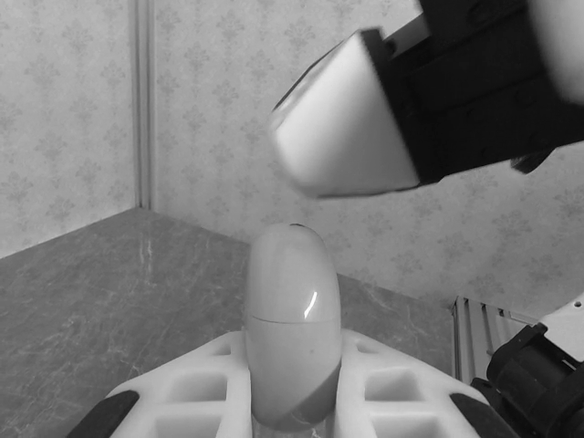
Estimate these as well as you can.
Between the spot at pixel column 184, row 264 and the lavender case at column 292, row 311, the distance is 60.6 centimeters.
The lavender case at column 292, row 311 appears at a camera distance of 6.8 centimeters.
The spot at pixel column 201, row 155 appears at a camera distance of 79.1 centimeters.
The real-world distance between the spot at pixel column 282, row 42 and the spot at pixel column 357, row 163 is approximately 61.9 centimeters.
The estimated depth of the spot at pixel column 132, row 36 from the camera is 72.9 centimeters.
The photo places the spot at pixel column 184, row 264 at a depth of 64.2 centimeters.
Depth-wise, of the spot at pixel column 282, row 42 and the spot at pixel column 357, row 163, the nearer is the spot at pixel column 357, row 163.
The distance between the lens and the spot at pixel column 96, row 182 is 75.1 centimeters.
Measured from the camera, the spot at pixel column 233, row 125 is 73.9 centimeters away.
